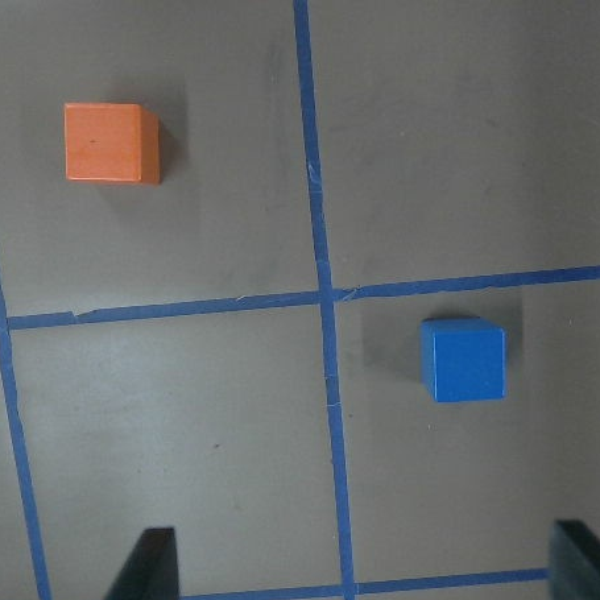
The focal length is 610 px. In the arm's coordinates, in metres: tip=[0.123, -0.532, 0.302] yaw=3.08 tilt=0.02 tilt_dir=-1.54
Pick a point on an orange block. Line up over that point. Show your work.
Orange block: pixel (110, 137)
Going straight down, the gripper lands at: (332, 357)
Offset right in the image ≈ -0.142 m
Offset up in the image ≈ 0.156 m
Image right, in the arm's axes = (cos(yaw), sin(yaw)) = (cos(3.08), sin(3.08)) = (-0.998, 0.062)
Image up, in the arm's axes = (-sin(yaw), cos(yaw)) = (-0.062, -0.998)
Move = offset right × image right + offset up × image up = -0.142 × (-0.998, 0.062) + 0.156 × (-0.062, -0.998) = (0.132, -0.164) m
Target = tip + move = (0.123, -0.532) + (0.132, -0.164) = (0.255, -0.696) m
Distance to move = √(0.132² + (-0.164)²) = 0.211 m
Lined up to begin with (within 0.02 m)? 0.211 ≥ 0.02, so no
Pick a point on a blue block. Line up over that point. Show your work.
Blue block: pixel (462, 348)
Going straight down, the gripper lands at: (332, 357)
Offset right in the image ≈ 0.086 m
Offset up in the image ≈ 0.012 m
Image right, in the arm's axes = (cos(yaw), sin(yaw)) = (cos(3.08), sin(3.08)) = (-0.998, 0.062)
Image up, in the arm's axes = (-sin(yaw), cos(yaw)) = (-0.062, -0.998)
Move = offset right × image right + offset up × image up = 0.086 × (-0.998, 0.062) + 0.012 × (-0.062, -0.998) = (-0.087, -0.007) m
Target = tip + move = (0.123, -0.532) + (-0.087, -0.007) = (0.036, -0.539) m
Distance to move = √((-0.087)² + (-0.007)²) = 0.087 m
Lined up to begin with (within 0.02 m)? 0.087 ≥ 0.02, so no
